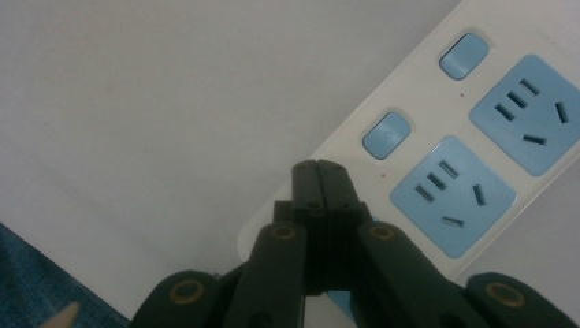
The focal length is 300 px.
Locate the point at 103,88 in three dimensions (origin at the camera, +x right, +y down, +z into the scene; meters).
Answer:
(-0.098, -0.040, 0.156)

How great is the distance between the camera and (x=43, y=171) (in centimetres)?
15.8

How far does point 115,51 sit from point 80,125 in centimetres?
4.4

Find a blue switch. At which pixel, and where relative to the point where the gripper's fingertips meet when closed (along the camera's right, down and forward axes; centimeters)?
[387,134], offset (2.9, -1.8, 0.1)

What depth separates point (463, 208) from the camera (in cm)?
10.9

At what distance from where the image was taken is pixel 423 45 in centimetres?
11.4

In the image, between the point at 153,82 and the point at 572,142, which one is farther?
the point at 153,82

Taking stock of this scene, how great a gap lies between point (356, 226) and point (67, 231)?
15.7 cm

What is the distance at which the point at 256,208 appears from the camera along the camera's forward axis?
5.80 inches

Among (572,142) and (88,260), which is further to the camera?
(88,260)

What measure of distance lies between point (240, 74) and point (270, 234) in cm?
10.3

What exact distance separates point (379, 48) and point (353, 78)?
1.9 cm

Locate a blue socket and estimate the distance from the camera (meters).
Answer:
[453,196], 0.110 meters

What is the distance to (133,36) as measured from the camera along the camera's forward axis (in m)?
0.156

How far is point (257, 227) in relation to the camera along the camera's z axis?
109 mm

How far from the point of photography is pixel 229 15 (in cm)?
15.1

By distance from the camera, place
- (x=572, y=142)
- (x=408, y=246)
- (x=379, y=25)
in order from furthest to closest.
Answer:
(x=379, y=25), (x=572, y=142), (x=408, y=246)

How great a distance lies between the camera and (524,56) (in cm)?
11.0

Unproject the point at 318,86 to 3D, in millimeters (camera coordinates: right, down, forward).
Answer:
(14, -38, 146)
